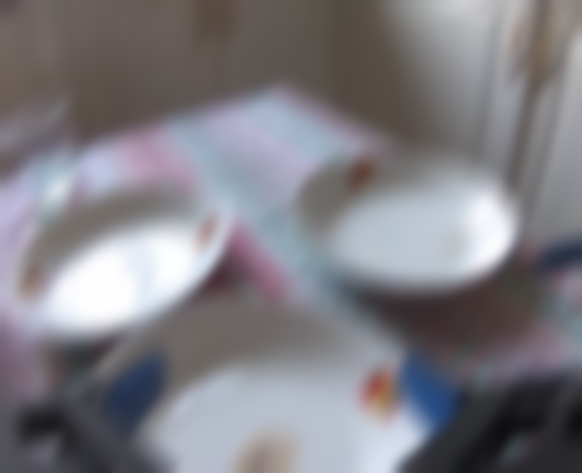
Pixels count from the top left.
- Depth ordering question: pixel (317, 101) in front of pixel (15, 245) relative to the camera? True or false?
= false
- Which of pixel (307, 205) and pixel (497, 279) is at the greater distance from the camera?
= pixel (307, 205)
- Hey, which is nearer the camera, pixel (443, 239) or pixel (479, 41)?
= pixel (443, 239)
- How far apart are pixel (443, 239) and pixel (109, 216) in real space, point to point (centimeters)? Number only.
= 30
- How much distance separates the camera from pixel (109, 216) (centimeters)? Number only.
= 37
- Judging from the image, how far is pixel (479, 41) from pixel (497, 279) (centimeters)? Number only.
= 69
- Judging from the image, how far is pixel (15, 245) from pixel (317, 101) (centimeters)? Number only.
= 107
